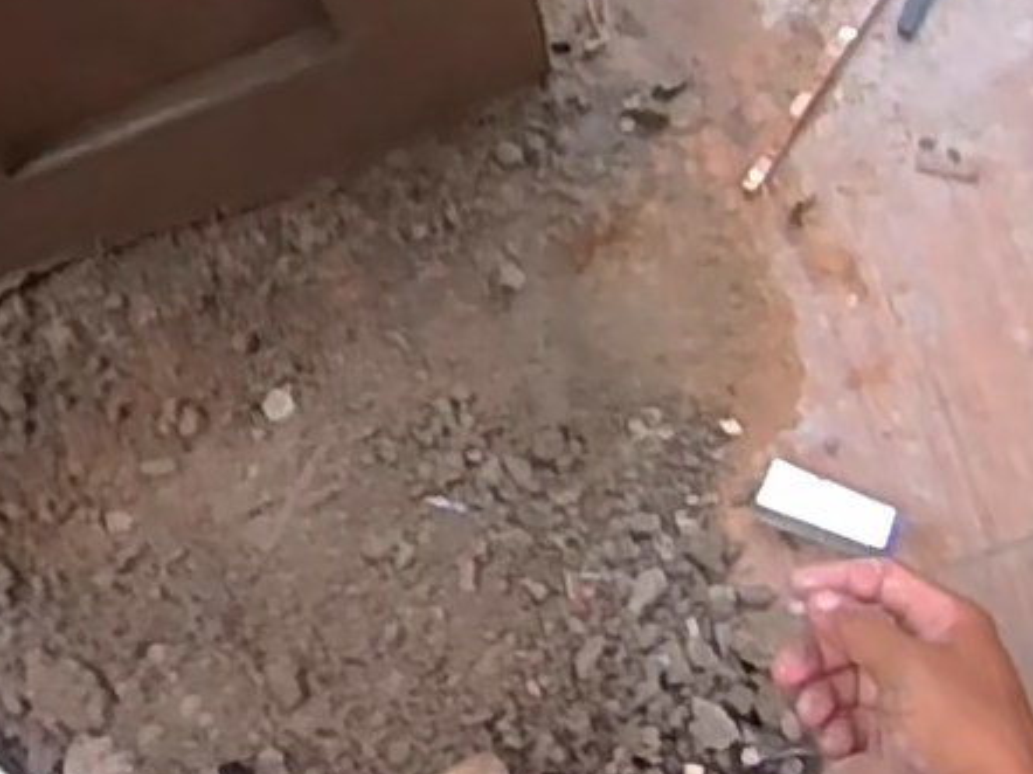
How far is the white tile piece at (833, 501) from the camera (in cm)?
73.7
